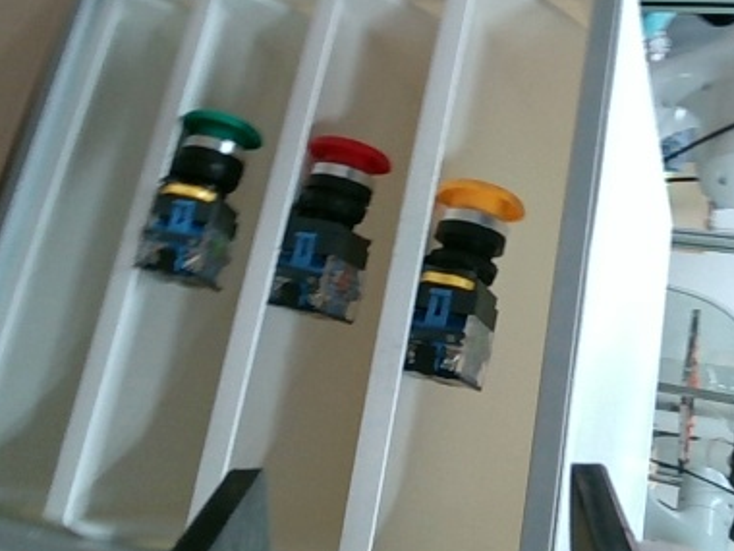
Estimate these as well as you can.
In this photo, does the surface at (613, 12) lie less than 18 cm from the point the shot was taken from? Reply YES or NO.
NO.
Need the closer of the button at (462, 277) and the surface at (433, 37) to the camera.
The button at (462, 277).
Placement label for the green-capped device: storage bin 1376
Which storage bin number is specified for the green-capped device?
The green-capped device is assigned to storage bin 1376.
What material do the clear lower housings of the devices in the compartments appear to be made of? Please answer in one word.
Plastic
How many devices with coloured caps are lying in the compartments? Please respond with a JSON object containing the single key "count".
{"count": 3}
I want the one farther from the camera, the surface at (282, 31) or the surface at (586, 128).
The surface at (282, 31).
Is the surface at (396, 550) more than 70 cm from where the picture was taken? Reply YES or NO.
NO.
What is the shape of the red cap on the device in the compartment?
The red cap is round and shaped like a mushroom head.
